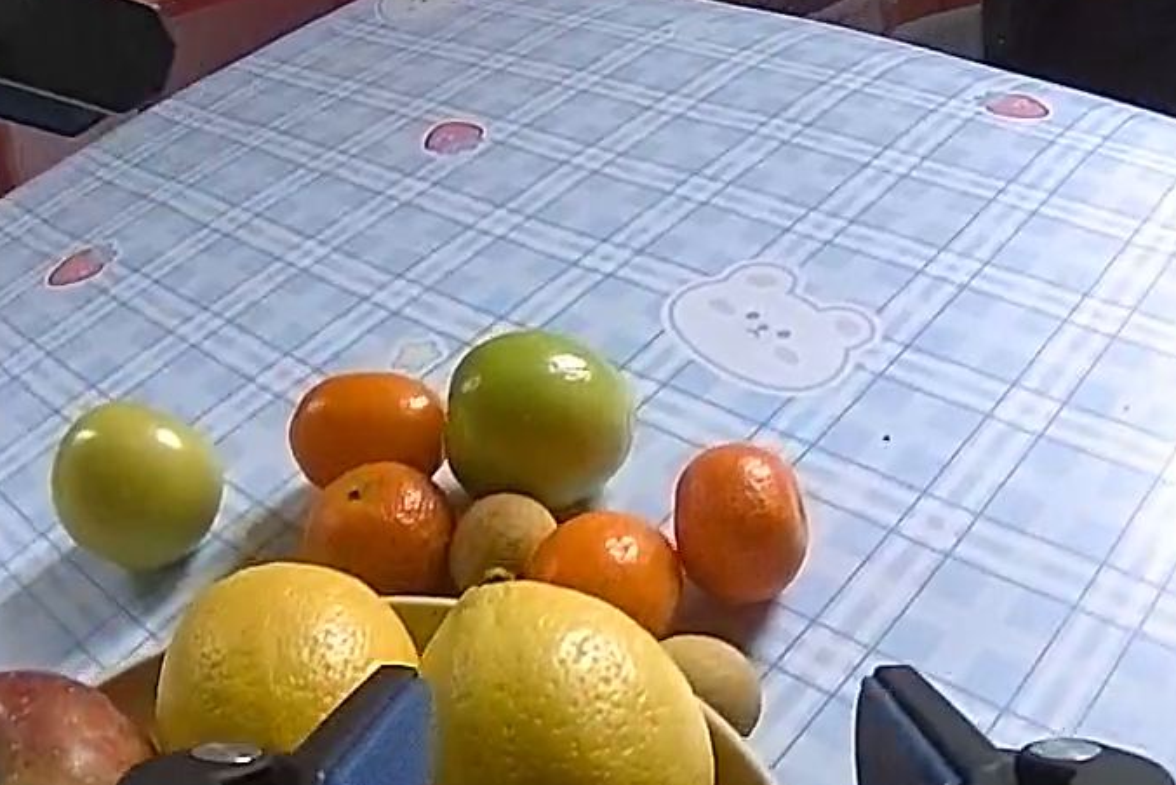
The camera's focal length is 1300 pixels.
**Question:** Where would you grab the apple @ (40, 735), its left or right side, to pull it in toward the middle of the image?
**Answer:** right

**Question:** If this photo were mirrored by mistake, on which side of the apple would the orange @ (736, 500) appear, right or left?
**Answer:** left

